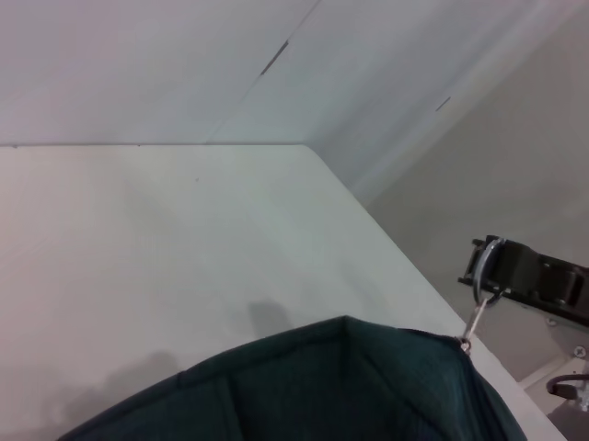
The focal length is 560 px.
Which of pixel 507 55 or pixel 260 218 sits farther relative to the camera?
pixel 507 55

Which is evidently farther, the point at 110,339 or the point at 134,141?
the point at 134,141

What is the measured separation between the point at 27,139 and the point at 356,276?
1.333 feet

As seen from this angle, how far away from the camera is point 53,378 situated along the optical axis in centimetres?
32.5

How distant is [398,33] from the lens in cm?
69.3

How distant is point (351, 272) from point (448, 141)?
90.4cm

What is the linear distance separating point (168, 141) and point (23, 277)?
0.810ft

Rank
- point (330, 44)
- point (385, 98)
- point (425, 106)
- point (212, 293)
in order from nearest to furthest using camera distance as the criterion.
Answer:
point (212, 293) → point (330, 44) → point (385, 98) → point (425, 106)

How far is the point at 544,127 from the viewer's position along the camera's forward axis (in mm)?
1392

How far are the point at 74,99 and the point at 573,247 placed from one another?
1.37 m

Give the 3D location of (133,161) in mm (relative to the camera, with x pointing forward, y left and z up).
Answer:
(521, 143, 57)

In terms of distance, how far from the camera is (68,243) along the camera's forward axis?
403 mm

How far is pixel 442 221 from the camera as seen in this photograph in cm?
154.9

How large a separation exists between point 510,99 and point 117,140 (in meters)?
1.16

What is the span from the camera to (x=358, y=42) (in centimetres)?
64.4

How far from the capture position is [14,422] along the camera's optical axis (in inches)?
11.56

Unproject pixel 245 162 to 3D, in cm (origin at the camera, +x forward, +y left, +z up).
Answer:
(67.6, 5.2, 7.4)

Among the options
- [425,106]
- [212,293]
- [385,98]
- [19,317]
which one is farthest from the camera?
[425,106]

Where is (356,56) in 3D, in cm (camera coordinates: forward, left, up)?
(67.4, -8.1, 20.0)

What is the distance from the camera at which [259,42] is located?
0.51m

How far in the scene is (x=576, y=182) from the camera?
1407mm

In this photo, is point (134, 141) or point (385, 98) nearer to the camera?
point (134, 141)

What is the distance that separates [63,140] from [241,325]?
21.1cm
